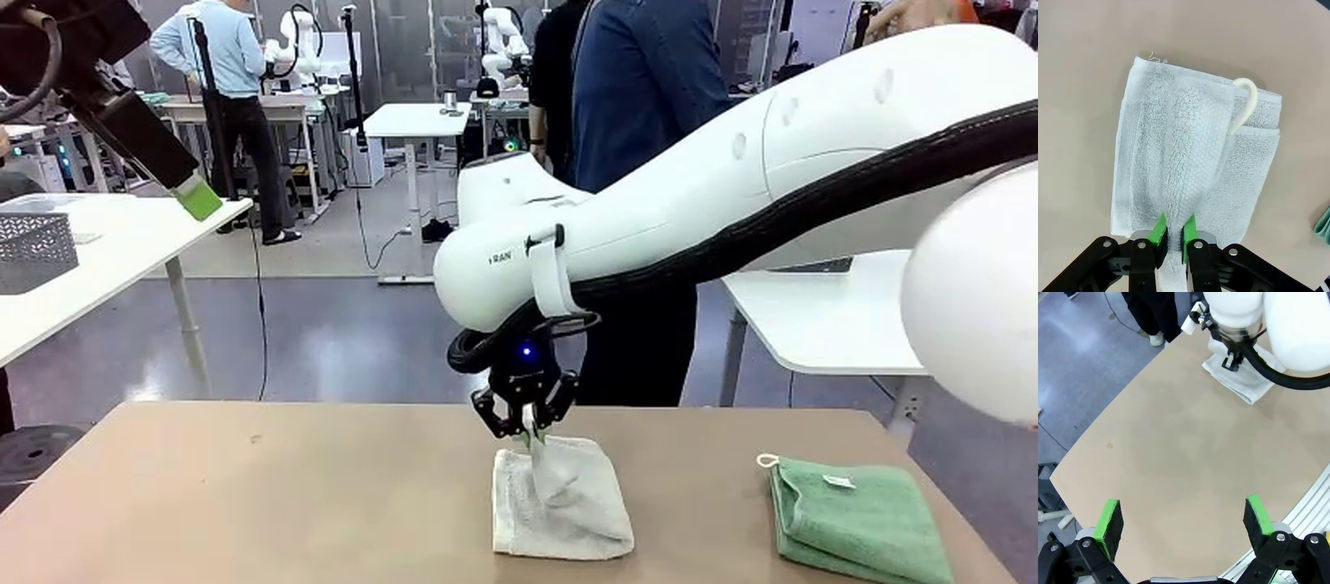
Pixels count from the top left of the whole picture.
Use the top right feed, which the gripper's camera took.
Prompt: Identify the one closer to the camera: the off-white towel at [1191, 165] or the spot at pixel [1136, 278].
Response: The spot at pixel [1136, 278].

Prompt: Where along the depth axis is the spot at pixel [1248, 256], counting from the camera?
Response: About 3.5 inches.

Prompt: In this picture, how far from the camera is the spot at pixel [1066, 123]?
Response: About 7.7 inches.

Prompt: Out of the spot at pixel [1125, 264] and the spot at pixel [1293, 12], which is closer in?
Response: The spot at pixel [1125, 264].

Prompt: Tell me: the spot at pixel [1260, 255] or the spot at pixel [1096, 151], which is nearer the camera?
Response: The spot at pixel [1096, 151].

